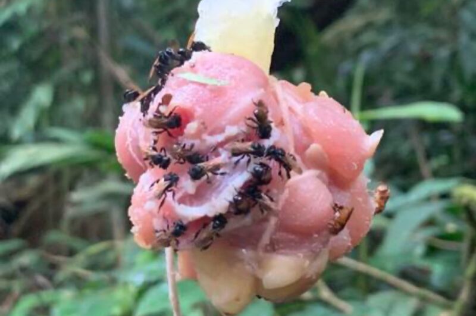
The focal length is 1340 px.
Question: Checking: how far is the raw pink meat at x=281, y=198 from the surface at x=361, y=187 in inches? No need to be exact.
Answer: The surface at x=361, y=187 lies at a distance from the raw pink meat at x=281, y=198 of about 1 in.

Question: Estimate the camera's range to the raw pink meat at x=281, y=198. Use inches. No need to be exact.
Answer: The scene depth at the raw pink meat at x=281, y=198 is 12 in.

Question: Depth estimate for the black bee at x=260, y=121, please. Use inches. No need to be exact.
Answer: The black bee at x=260, y=121 appears at a camera distance of 12 in.

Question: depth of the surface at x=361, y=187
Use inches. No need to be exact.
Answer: The distance between the lens and the surface at x=361, y=187 is 13 in.

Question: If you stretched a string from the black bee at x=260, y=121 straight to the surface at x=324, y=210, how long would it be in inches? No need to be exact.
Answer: From the black bee at x=260, y=121 to the surface at x=324, y=210 it is 1 in.

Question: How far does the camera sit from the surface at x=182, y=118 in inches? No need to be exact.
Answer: The camera is separated from the surface at x=182, y=118 by 12 in.

